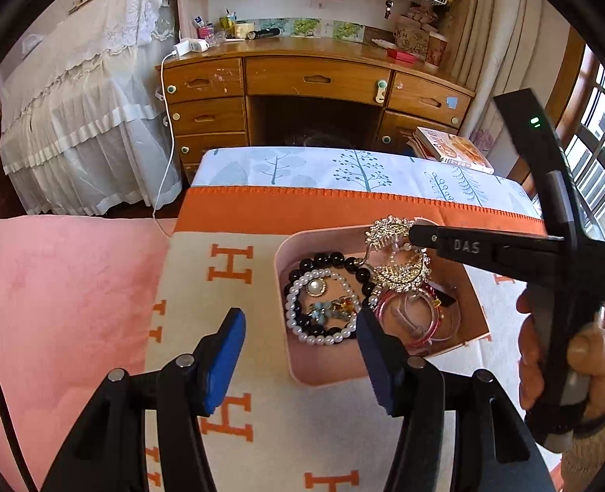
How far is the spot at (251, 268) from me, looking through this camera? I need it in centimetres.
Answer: 24.1 centimetres or so.
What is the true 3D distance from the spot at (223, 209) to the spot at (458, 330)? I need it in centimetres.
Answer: Around 29.4 centimetres, point to point.
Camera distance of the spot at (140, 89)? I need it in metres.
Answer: Estimated at 0.666 metres.
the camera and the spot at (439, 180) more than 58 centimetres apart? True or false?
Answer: false
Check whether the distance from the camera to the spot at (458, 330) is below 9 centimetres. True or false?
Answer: false
